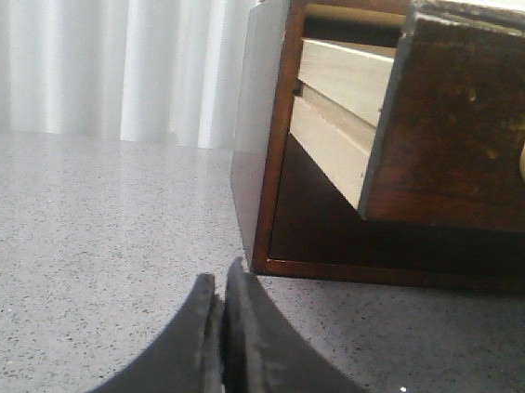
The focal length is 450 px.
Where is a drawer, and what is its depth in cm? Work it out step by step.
Location: (412, 127)
Endpoints: (407, 19), (407, 222)
Size in the image = 222 − 19 = 203 px
Real size ≈ 7.6 cm
Distance from the camera = focal length × real size ÷ size in the image = 450 × 7.6 ÷ 203 = 16.8 cm
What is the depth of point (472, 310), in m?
0.342
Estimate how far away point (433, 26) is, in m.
0.156
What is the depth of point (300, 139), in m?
0.297
